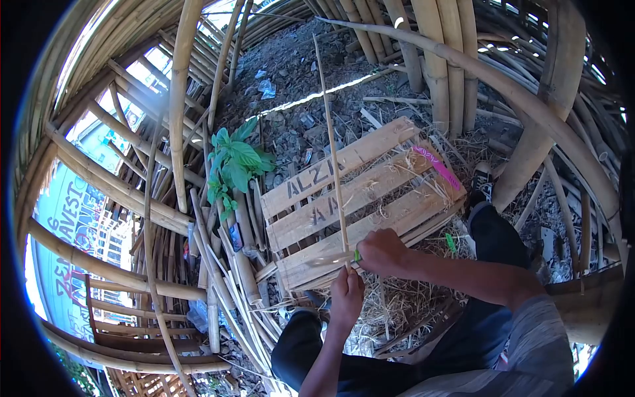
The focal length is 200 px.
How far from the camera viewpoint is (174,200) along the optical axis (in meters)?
1.354

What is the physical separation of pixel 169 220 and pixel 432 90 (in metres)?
1.696

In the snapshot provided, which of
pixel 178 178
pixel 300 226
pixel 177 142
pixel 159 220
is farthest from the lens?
pixel 159 220

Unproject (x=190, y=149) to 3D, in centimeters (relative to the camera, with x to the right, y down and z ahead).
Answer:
(-140.3, -47.0, 173.7)

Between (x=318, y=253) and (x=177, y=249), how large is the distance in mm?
1468

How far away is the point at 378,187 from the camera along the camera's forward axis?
0.569 metres

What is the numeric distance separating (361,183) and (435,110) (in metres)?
0.546

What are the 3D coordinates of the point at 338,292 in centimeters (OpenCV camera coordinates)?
(2.3, 17.3, 33.0)

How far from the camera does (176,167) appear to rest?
820 millimetres

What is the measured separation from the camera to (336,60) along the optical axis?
1561 millimetres

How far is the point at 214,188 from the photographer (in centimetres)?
116.2

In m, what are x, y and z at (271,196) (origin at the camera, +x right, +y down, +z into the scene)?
(-0.190, 0.004, 0.702)

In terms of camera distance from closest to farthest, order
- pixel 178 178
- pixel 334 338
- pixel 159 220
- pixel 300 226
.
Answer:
1. pixel 334 338
2. pixel 300 226
3. pixel 178 178
4. pixel 159 220

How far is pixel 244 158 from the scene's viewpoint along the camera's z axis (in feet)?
3.475

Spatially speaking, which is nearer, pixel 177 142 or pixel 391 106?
pixel 177 142

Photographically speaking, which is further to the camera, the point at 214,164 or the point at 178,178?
the point at 214,164

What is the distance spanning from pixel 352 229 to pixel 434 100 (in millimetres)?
658

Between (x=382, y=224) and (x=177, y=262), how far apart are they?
5.518 ft

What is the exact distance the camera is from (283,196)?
0.675 meters

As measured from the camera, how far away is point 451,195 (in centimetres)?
47.7

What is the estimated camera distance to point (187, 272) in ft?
4.206

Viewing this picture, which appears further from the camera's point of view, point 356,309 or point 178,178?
point 178,178

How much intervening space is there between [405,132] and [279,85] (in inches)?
65.65
